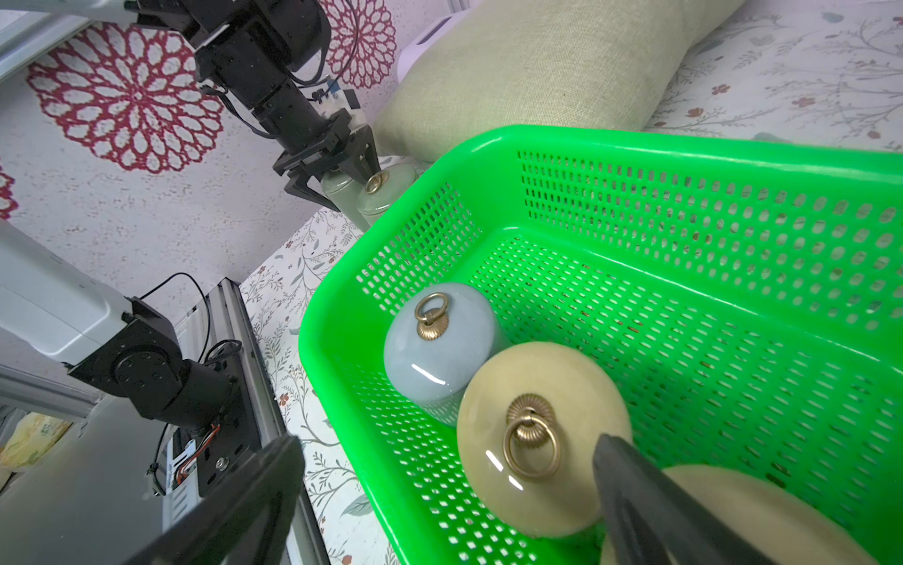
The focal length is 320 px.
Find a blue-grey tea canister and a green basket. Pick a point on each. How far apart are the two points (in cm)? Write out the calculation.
Blue-grey tea canister: at (440, 342), depth ≈ 19.3 cm
Green basket: at (636, 142), depth ≈ 21.6 cm
Difference across the image ≈ 18.2 cm
Depth difference = 21.6 - 19.3 = 2.3 cm
Distance = √(difference across the image² + depth difference²) = √(18.2² + 2.3²) = 18.3 cm
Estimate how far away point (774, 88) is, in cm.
31.8
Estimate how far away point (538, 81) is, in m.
0.300
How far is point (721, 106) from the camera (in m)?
0.335
